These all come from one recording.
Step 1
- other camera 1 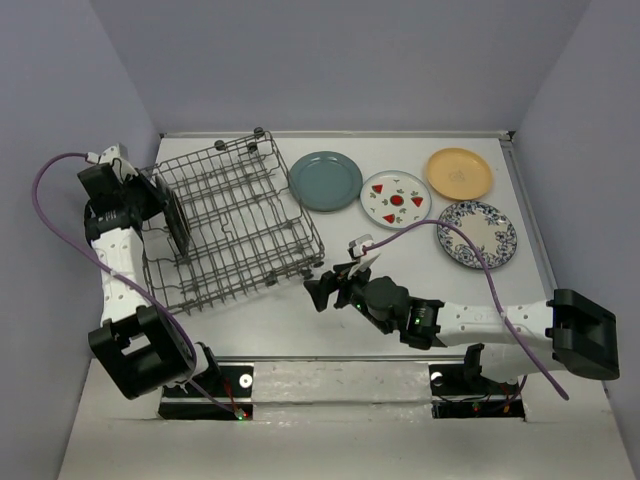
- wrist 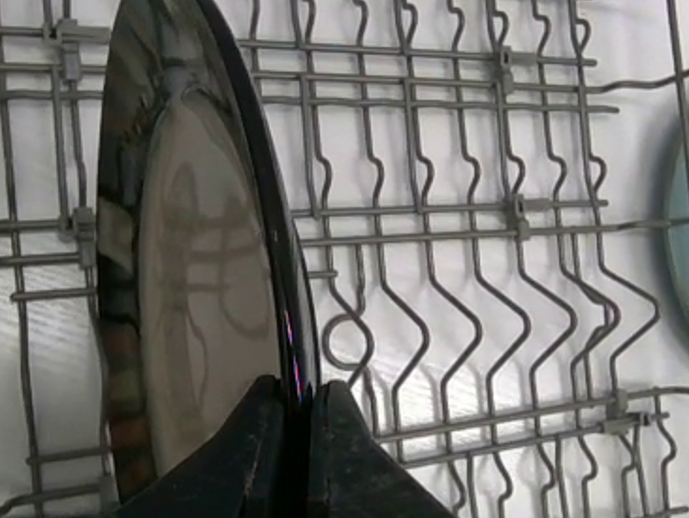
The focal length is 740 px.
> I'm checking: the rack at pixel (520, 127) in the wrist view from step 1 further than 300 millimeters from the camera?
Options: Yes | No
Yes
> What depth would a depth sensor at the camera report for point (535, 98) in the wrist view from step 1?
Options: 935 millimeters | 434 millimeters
434 millimeters
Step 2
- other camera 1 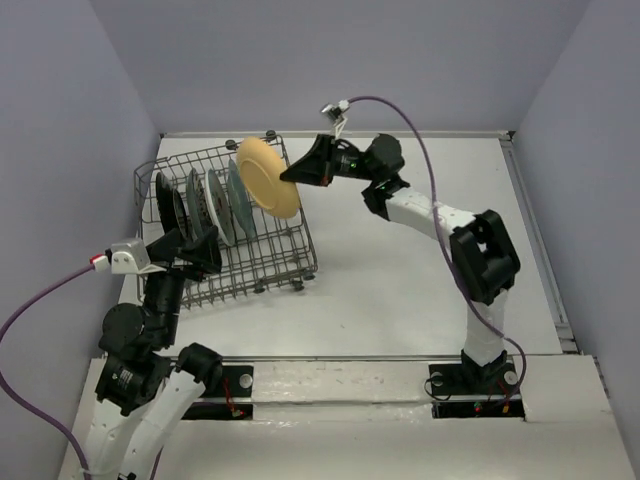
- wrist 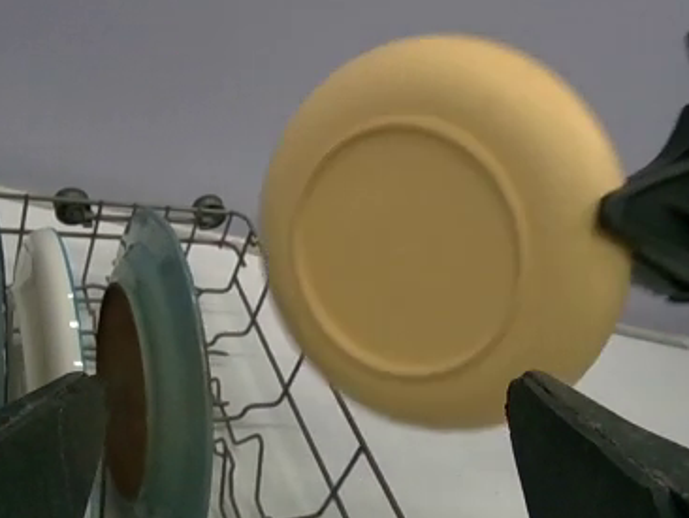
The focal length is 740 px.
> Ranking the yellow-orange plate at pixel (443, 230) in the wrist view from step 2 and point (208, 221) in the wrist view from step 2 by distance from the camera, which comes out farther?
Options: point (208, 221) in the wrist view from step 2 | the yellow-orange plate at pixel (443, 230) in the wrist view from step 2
point (208, 221) in the wrist view from step 2
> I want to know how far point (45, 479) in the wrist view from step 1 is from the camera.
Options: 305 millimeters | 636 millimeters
305 millimeters
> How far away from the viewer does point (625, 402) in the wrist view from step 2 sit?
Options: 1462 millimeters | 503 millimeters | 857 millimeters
857 millimeters
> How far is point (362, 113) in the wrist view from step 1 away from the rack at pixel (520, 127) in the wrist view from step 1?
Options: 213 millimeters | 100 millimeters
100 millimeters
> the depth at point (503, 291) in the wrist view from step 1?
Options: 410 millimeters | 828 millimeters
410 millimeters
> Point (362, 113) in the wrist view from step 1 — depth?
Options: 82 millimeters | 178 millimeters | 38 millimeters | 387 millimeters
387 millimeters
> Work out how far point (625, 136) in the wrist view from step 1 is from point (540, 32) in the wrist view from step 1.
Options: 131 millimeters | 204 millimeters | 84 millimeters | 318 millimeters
84 millimeters
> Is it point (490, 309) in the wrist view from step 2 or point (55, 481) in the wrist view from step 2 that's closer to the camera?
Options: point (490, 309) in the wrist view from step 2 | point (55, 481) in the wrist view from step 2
point (55, 481) in the wrist view from step 2
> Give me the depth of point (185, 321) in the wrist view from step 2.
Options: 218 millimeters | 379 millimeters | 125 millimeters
379 millimeters
